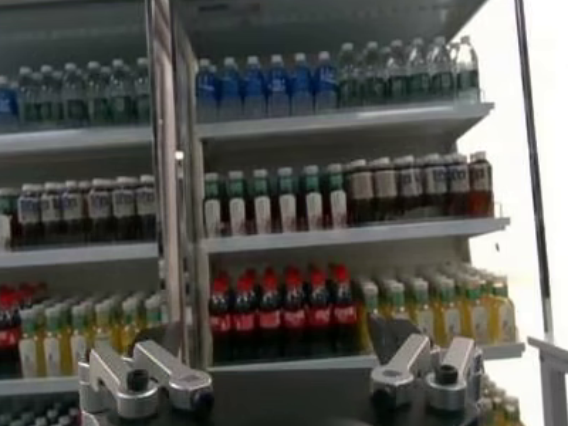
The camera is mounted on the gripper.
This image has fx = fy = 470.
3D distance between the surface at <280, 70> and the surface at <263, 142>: 0.24 m
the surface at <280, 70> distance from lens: 1.42 m
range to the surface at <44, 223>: 1.35 m
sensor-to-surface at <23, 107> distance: 1.39 m
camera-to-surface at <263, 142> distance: 1.54 m
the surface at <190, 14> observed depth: 1.42 m
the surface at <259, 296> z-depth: 1.37 m
